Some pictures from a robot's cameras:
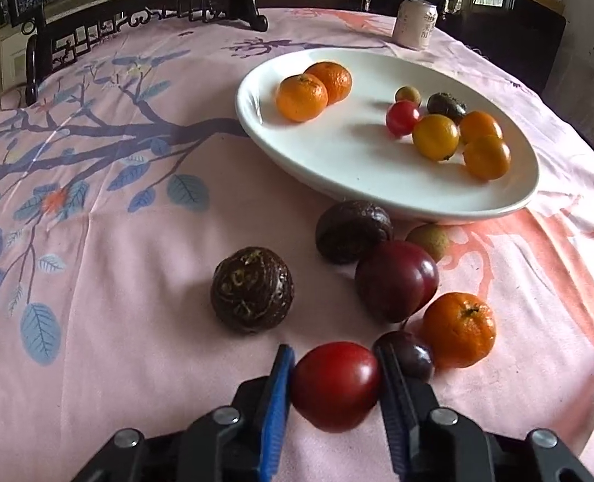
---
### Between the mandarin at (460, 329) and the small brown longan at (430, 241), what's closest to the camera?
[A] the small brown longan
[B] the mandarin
B

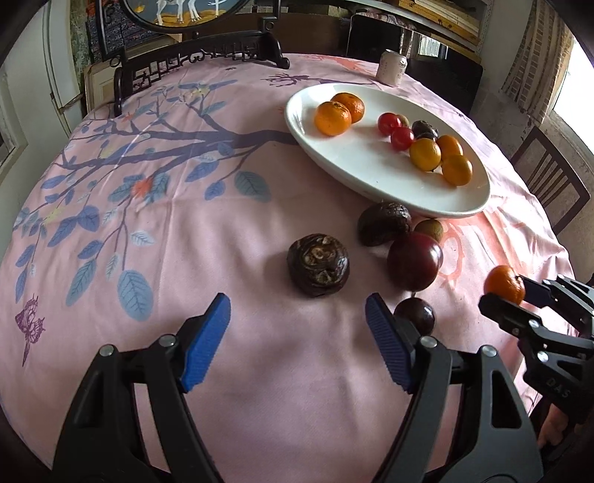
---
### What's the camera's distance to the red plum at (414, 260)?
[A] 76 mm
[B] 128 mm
B

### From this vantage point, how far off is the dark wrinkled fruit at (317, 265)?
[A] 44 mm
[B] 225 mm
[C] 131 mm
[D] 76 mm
C

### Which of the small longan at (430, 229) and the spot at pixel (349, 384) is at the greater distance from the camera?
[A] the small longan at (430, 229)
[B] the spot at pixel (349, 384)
A

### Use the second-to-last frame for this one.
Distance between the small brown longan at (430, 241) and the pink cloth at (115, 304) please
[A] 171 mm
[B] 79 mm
A

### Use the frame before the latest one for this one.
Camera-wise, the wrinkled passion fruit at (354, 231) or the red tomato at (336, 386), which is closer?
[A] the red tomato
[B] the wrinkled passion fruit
A

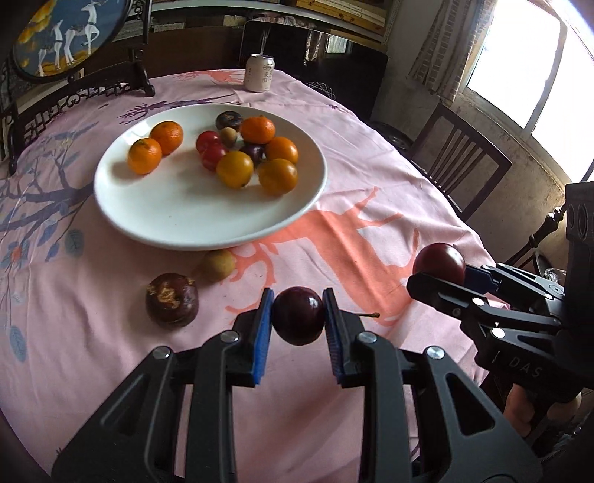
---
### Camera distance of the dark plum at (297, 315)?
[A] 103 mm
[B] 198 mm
A

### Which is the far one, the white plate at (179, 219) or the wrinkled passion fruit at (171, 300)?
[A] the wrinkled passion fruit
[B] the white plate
B

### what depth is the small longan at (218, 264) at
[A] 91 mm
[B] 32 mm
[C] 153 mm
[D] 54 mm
C

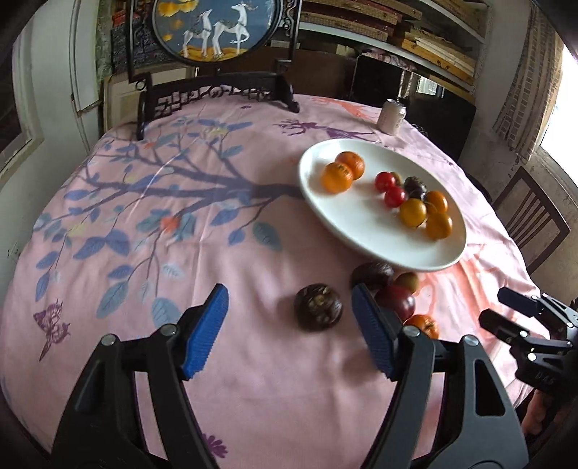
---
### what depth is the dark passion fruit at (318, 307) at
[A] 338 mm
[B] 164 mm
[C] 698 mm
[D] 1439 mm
B

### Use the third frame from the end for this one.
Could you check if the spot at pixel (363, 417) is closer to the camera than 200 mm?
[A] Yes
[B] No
A

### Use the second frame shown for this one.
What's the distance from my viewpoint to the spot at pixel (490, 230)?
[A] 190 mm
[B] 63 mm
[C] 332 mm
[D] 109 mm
A

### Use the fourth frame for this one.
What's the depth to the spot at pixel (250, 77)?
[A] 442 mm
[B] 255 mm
A

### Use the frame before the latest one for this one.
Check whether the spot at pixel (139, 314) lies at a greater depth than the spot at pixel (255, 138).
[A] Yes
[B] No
B

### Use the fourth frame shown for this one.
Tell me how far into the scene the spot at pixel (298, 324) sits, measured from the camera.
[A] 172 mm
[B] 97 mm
A

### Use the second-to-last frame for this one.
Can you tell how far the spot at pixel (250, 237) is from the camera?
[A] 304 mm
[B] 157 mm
B

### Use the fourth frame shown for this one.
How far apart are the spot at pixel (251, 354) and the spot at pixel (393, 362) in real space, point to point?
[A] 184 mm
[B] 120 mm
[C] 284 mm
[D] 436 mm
B

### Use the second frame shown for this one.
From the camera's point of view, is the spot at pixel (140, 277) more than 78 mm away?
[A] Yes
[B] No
A

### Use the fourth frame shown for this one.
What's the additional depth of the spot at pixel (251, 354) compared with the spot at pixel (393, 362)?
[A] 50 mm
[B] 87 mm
B

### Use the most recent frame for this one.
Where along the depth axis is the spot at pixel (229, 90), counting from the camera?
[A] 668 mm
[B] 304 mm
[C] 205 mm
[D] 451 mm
D

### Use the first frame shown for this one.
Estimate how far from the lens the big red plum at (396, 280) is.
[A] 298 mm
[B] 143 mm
B

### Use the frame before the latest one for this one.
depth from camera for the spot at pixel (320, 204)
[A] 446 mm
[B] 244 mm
B

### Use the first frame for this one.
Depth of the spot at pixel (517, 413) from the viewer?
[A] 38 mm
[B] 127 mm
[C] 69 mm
B

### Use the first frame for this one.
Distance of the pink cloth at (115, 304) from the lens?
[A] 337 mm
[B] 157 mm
B

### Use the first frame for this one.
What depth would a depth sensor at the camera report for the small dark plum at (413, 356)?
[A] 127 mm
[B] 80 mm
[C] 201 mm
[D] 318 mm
A

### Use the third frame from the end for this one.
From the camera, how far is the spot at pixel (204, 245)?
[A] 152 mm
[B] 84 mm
A

